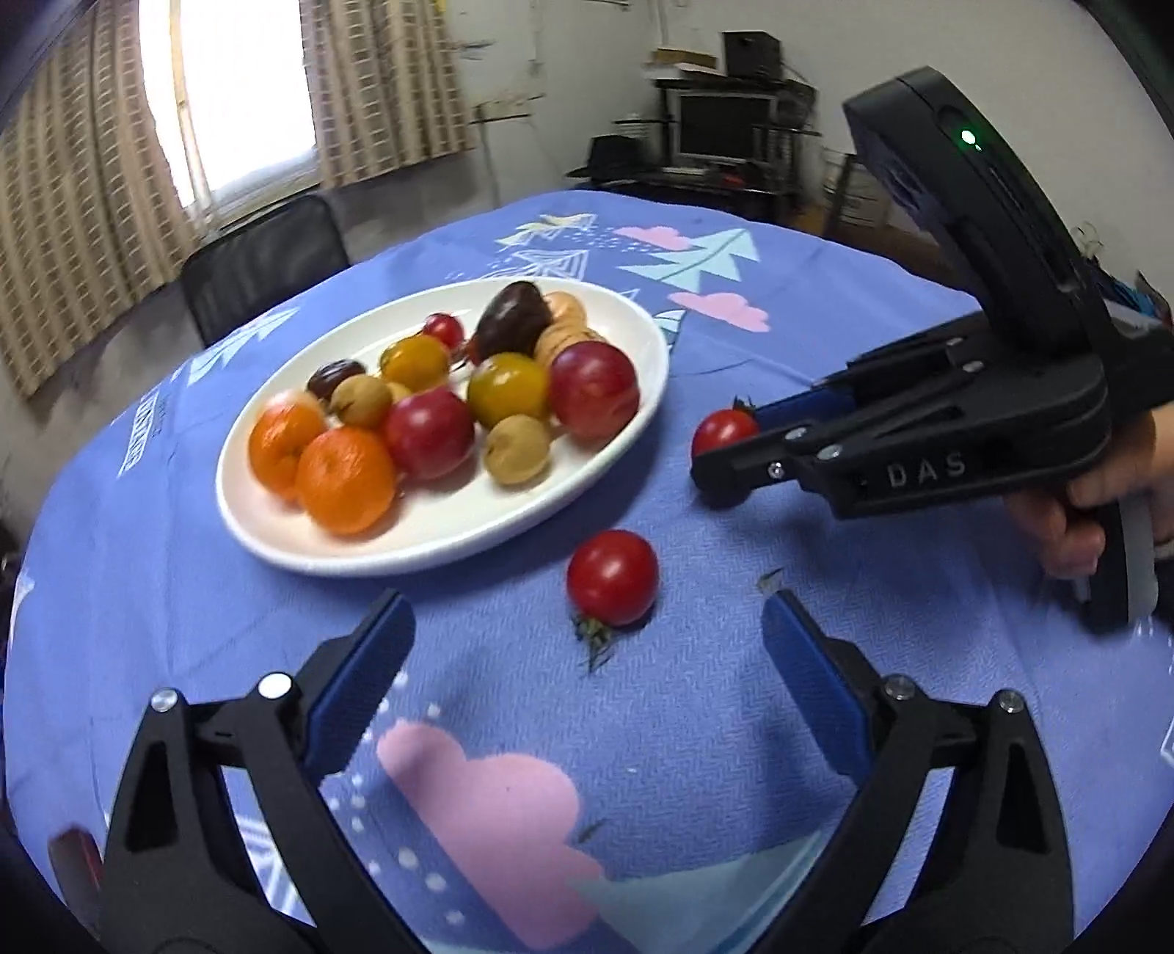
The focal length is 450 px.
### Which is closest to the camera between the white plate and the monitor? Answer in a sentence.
For the white plate versus the monitor, closer to the camera is the white plate.

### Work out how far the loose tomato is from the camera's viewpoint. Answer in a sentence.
In camera coordinates, the loose tomato has a depth of 13.5 centimeters.

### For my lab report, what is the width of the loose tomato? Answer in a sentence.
The width across the loose tomato works out to 3.0 centimeters.

